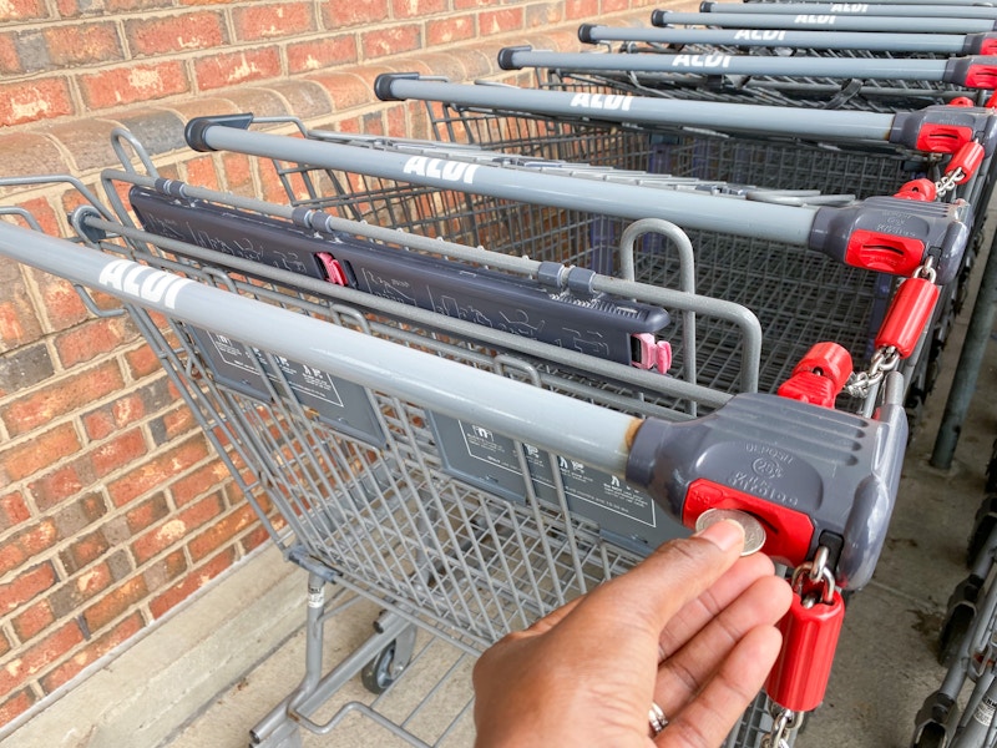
**how far apart the silver coin located at [742, 520] and the gray cart handle bar located at [764, 221]
1) 9.5 cm
2) 19.5 cm
3) 40.3 cm
4) 83.2 cm**
2

**The silver coin located at [742, 520] — real length?
1) 2.6 cm
2) 4.4 cm**
1

**i need the depth for the silver coin located at [742, 520]
1) 72.3 cm
2) 41.0 cm**
2

**how long the gray metal tubing located at [537, 186] is?
1) 34.7 cm
2) 18.4 cm
3) 65.4 cm
4) 123.0 cm**
1

**Depth reading at the gray cart handle bar located at [764, 221]?
1) 54.3 cm
2) 227.5 cm
3) 141.2 cm
4) 87.6 cm**
1

